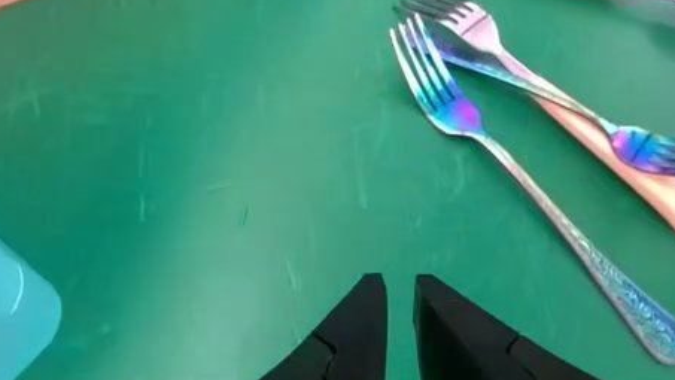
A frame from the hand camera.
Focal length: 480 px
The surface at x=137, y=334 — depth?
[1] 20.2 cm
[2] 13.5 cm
[1] 20.2 cm

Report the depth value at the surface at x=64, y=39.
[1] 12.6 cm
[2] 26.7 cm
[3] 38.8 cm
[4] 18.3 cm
[2] 26.7 cm

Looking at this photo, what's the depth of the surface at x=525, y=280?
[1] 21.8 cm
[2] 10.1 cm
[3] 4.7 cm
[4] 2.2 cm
[1] 21.8 cm

